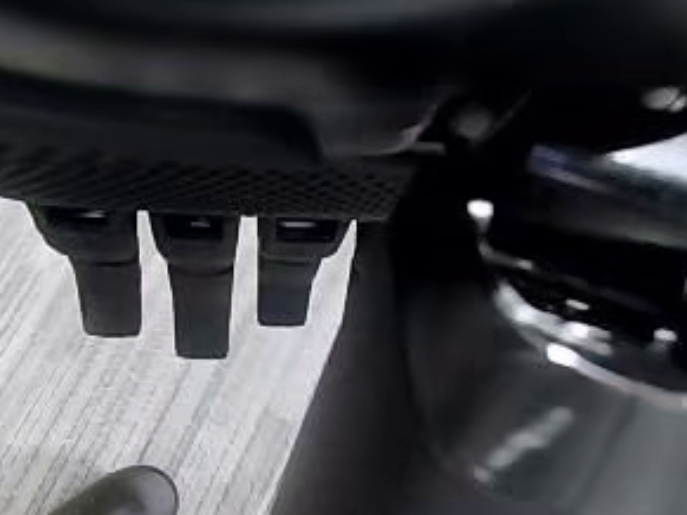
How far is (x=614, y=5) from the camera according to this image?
0.056m

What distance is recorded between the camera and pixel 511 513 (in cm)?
6.1

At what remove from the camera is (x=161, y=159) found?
0.067m

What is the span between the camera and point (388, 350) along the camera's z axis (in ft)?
0.215

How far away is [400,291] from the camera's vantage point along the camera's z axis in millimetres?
65

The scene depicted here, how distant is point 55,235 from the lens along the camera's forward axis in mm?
107

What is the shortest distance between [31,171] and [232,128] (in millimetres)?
25

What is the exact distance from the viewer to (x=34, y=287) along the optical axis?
59.7cm

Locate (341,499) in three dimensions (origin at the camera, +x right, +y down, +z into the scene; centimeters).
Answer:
(0.0, 2.5, 7.2)

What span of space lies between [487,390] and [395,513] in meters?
0.016

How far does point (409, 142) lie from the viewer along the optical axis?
0.064 m

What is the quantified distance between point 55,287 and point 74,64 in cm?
59.5

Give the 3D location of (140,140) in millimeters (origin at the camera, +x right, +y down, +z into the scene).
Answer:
(-18, -10, 64)

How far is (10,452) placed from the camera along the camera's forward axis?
552 millimetres

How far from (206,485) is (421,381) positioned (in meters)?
0.567

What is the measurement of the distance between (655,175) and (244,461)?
580mm

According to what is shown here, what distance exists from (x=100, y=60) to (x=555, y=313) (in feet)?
0.135

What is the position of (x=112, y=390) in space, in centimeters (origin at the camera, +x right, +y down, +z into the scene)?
(-19.9, 11.4, 59.0)
